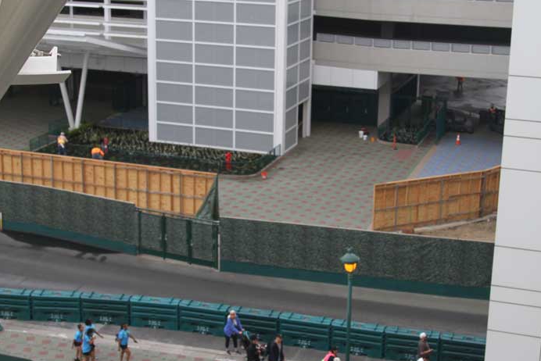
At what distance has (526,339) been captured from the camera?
1835 centimetres

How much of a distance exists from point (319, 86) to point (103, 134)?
1197cm

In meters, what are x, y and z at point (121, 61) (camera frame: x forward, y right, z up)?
(47.44, -7.49, 6.00)

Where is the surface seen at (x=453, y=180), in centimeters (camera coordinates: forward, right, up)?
(3375, 651, -1)

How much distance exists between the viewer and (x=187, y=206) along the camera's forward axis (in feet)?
111

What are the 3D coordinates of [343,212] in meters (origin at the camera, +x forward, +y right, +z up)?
(35.90, 2.77, -1.20)

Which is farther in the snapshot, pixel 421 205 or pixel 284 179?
pixel 284 179

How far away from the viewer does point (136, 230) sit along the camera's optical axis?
32687mm

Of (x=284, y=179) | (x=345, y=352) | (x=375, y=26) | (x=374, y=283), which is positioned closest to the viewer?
(x=345, y=352)

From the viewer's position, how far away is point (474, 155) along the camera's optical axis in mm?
43736

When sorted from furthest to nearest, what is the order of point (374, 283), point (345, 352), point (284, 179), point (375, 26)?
point (375, 26)
point (284, 179)
point (374, 283)
point (345, 352)

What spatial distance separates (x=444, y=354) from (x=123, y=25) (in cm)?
2567

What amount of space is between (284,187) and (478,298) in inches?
468

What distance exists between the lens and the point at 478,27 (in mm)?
55931

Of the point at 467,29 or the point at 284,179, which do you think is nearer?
the point at 284,179

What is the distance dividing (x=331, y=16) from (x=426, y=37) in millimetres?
6299

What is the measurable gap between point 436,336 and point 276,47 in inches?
788

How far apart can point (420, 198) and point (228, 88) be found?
1304 centimetres

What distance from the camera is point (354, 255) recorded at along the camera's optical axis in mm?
22584

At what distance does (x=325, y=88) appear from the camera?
4998cm

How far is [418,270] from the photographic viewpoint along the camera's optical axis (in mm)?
29489

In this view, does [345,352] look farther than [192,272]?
No

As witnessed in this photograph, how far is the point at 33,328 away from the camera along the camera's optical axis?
88.6 ft
